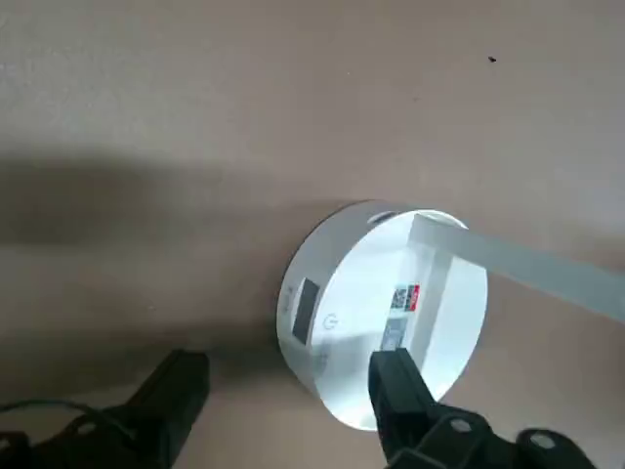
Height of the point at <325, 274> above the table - 3.1 cm
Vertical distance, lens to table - 16.7 cm
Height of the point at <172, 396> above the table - 6.4 cm
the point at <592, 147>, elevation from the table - 0.0 cm
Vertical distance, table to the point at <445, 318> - 3.5 cm
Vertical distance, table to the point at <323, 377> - 3.6 cm
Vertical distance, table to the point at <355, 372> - 3.5 cm
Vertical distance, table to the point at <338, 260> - 3.3 cm
